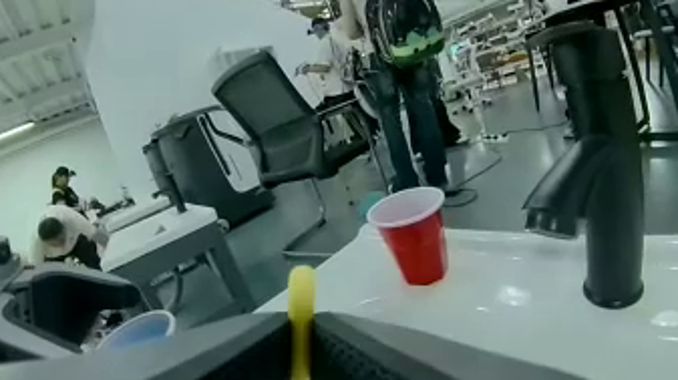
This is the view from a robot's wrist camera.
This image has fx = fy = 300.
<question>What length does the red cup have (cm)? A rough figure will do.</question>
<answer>9</answer>
